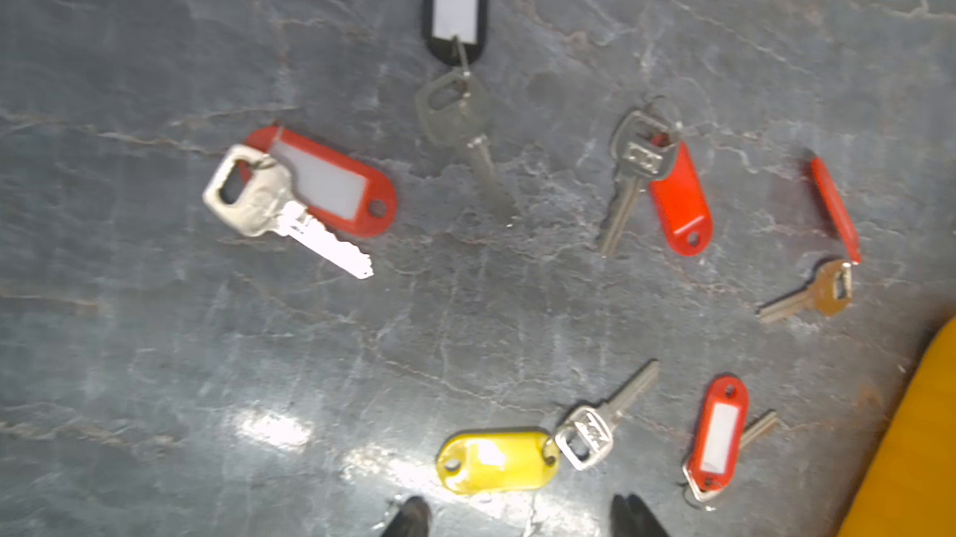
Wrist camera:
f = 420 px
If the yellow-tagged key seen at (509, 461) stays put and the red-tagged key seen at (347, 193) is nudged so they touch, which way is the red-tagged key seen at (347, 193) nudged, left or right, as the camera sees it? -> Right
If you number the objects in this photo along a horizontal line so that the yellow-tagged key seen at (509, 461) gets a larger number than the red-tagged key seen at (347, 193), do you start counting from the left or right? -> Left
